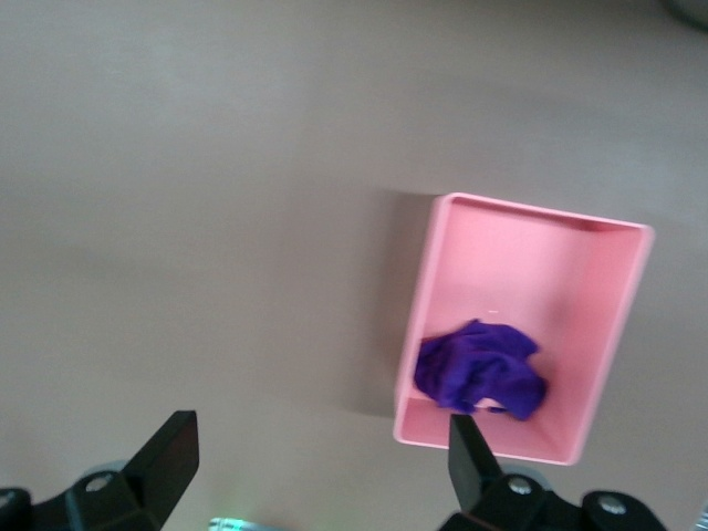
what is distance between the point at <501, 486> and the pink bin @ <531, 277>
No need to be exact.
approx 0.54 meters

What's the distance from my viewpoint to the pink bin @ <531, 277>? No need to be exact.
It's roughly 0.60 meters from the lens.

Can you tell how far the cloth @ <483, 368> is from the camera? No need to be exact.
Looks like 0.57 meters.

